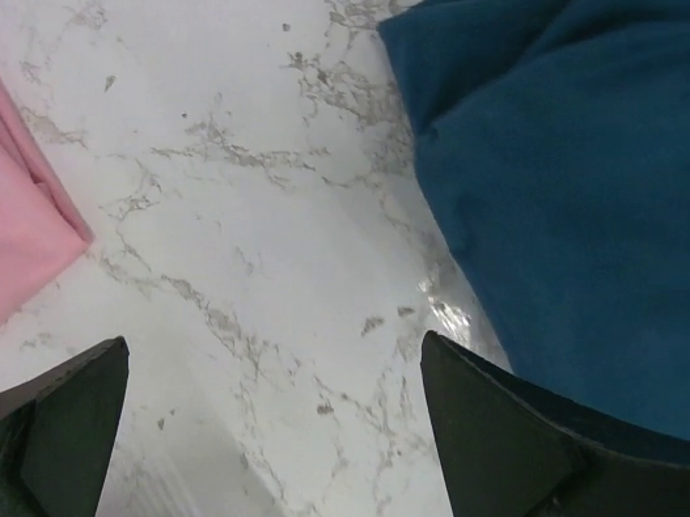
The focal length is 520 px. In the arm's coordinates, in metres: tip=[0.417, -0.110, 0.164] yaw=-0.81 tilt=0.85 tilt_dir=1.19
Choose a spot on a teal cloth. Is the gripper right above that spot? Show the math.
Teal cloth: at (542, 79)
Spot straight below the gripper: (390, 285)
Offset right in the image: about 0.069 m
Offset up in the image: about 0.088 m
Image right, in the arm's axes = (cos(yaw), sin(yaw)) = (cos(-0.81), sin(-0.81)) = (0.689, -0.724)
Image up, in the arm's axes = (-sin(yaw), cos(yaw)) = (0.724, 0.689)
Move = offset right * image right + offset up * image up = 0.069 * (0.689, -0.724) + 0.088 * (0.724, 0.689) = (0.111, 0.011) m
Goal = tip + move = (0.417, -0.110) + (0.111, 0.011) = (0.528, -0.099) m
Length of the move = sqrt(0.111^2 + 0.011^2) = 0.112 m
Lined up (within 0.02 m)? 0.112 >= 0.02, so no
